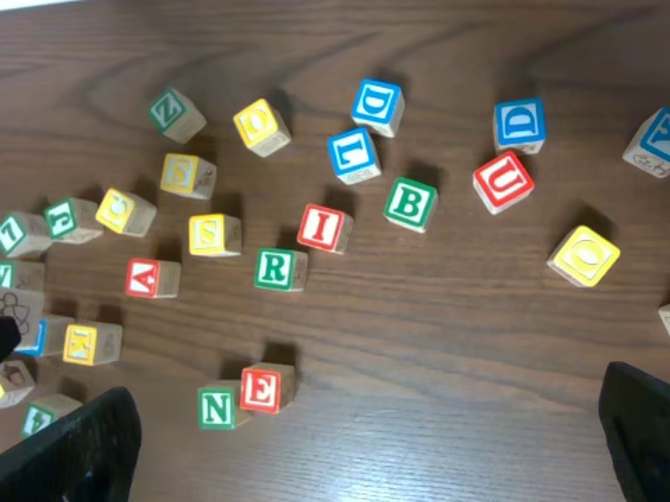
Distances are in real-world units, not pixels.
Operator: Checking: how far is the point at <277, 162> from the point at <74, 78>?
Robot: Between the point at <277, 162> and the point at <74, 78>, the distance is 23.3 cm.
Operator: What's the spatial distance between the point at <168, 311> and the point at <465, 112>?
Robot: The actual distance between the point at <168, 311> and the point at <465, 112> is close to 29.4 cm.
Operator: So how far away from us is the point at <277, 162> in this picture?
Robot: Relative to the camera, the point at <277, 162> sits at a depth of 37.9 cm.
Operator: How far away does the point at <505, 290> sit from the point where this was shot?
Robot: In this image, the depth of the point at <505, 290> is roughly 32.1 cm.
Operator: What's the distance from my viewpoint to the point at <168, 311>?
Robot: The camera is separated from the point at <168, 311> by 39.6 cm.
Operator: From this vantage point, how far off is the point at <74, 78>?
Robot: The camera sees the point at <74, 78> at a depth of 44.5 cm.
Operator: Give me the range from the camera to the point at <465, 112>.
Robot: Seen from the camera, the point at <465, 112> lies at a depth of 33.9 cm.
